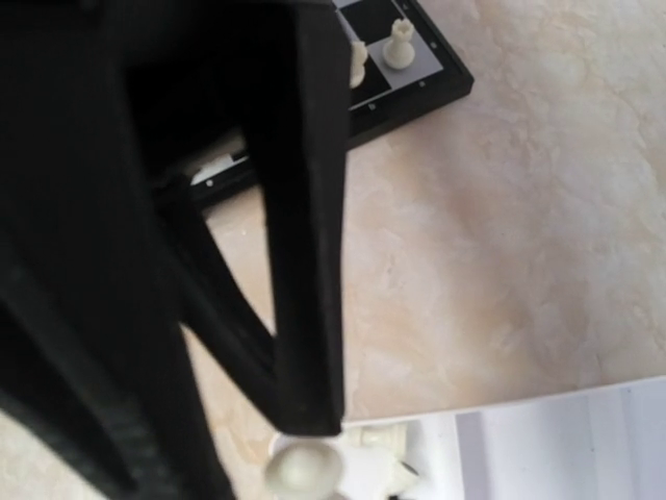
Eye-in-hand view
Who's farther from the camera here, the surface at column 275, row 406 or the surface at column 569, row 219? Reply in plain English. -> the surface at column 569, row 219
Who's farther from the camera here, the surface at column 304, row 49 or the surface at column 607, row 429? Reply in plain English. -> the surface at column 607, row 429
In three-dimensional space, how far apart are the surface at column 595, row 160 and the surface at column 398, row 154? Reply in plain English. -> Estimated: 11.8 centimetres.
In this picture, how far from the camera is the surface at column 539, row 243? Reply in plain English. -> That's 27.6 centimetres.
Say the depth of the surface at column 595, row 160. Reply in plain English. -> 28.8 centimetres from the camera.
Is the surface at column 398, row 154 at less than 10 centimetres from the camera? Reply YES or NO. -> NO
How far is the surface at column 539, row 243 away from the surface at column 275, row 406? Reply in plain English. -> They're about 21.2 centimetres apart.
